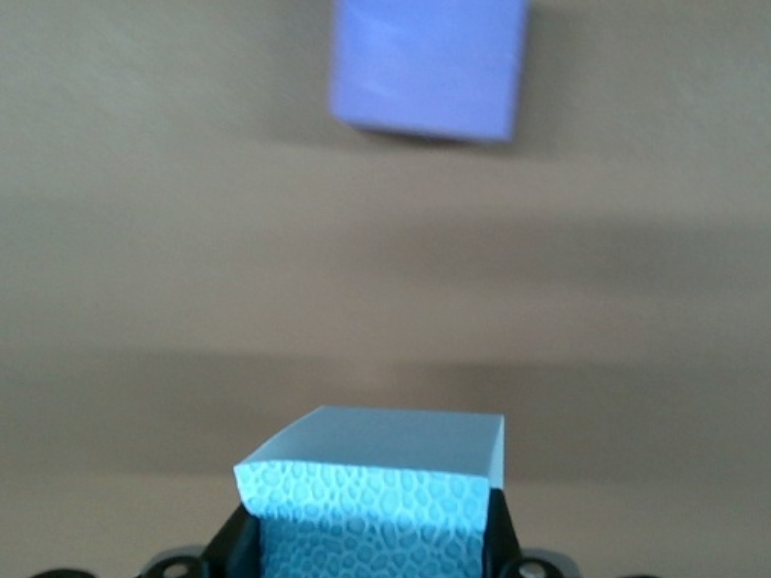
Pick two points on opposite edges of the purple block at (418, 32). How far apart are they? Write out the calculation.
Real size ≈ 6.4 cm
Endpoints: (334, 25), (525, 42)
Size in the image = sqrt((525 - 334)^2 + (42 - 25)^2) = 192 px
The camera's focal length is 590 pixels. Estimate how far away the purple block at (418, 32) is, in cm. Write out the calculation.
Distance = focal length * real size / size in the image = 590 * 6.4 / 192 = 19.7 cm
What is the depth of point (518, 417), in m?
0.290
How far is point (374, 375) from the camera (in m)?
0.283
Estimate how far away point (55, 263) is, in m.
0.265
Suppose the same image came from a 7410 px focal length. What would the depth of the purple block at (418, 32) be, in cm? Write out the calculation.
Distance = focal length * real size / size in the image = 7410 * 6.4 / 192 = 247.0 cm
